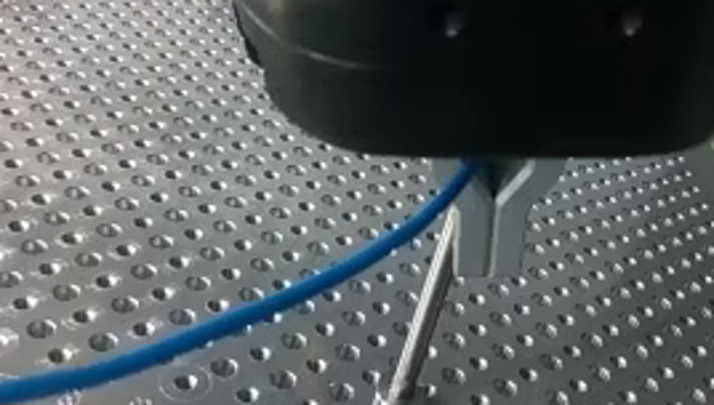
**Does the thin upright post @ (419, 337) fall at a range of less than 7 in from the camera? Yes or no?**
no

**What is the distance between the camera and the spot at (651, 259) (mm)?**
Somewhere near 396 mm.

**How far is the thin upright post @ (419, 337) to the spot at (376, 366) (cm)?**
~4.0 cm

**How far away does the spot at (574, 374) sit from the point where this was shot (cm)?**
About 31.0 cm.

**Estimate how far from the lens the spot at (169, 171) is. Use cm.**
Close to 37.2 cm.

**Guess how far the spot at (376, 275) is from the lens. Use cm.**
33.9 cm or so.

